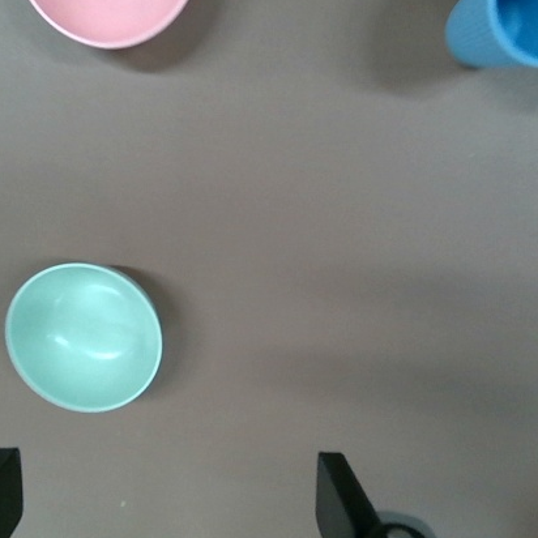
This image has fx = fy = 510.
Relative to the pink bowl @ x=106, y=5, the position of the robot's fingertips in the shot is lower.
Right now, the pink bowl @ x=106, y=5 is 14.3 in from the gripper tips.
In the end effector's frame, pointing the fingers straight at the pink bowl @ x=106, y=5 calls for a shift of 2.6 in to the left and 9.7 in up.
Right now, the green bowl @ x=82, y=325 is 13.0 in from the gripper tips.
